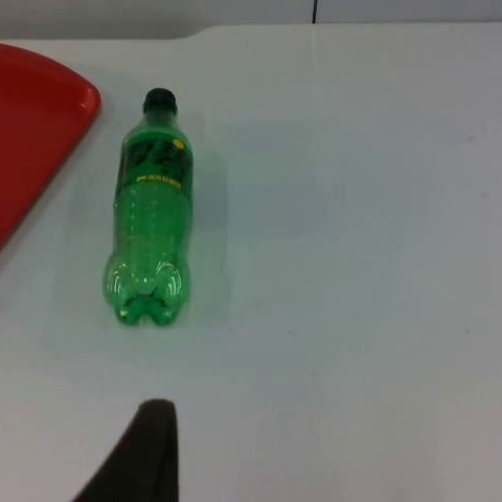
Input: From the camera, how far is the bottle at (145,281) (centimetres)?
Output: ~43.9 cm
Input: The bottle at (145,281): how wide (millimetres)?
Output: ~59 mm
